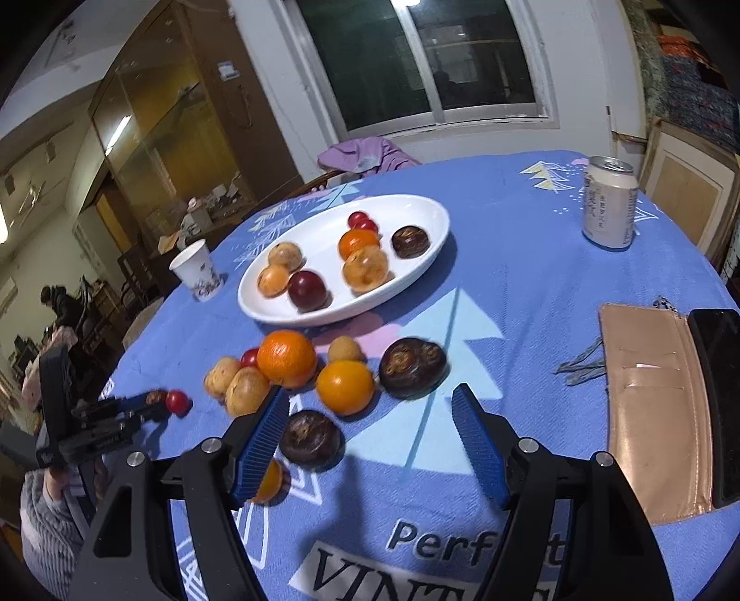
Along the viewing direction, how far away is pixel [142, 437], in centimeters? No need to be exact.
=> 22 cm
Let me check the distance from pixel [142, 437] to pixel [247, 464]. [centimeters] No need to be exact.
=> 29 cm
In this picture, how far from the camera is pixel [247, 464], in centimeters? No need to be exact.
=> 7 cm
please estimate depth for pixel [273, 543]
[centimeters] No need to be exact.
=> 13 cm
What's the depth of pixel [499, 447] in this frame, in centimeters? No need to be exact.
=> 7 cm
